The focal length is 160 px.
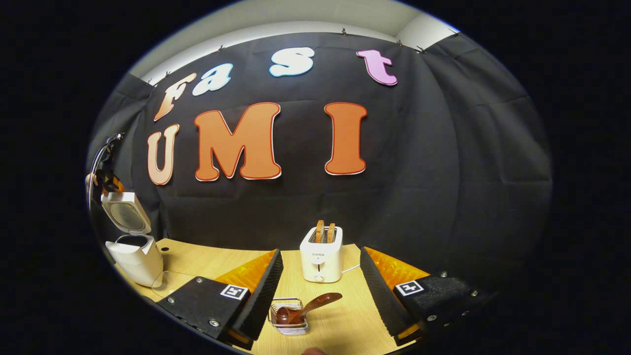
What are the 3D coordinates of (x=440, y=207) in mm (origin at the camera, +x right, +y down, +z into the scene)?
(459, 109, 439)

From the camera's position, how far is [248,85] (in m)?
0.465

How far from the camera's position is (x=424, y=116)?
0.490 metres

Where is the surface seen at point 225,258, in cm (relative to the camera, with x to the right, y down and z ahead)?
(-39.7, 38.1, 52.0)

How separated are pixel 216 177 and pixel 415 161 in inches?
30.00

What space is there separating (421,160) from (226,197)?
768 millimetres

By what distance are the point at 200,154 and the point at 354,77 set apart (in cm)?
71.0

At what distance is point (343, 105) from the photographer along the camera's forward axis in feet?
1.678

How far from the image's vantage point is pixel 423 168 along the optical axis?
0.499 m

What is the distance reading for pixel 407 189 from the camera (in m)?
0.544

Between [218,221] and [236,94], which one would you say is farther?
[218,221]

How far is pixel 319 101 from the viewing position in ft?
1.649

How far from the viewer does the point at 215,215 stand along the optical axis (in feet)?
1.754

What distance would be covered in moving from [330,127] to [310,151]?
120 millimetres

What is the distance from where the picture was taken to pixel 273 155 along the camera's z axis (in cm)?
51.6

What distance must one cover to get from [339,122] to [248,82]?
416 mm

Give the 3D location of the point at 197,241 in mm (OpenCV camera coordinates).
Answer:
(-572, 327, 540)

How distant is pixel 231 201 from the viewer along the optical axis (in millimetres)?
532

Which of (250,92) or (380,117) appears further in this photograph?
(380,117)

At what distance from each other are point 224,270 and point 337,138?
0.713 m
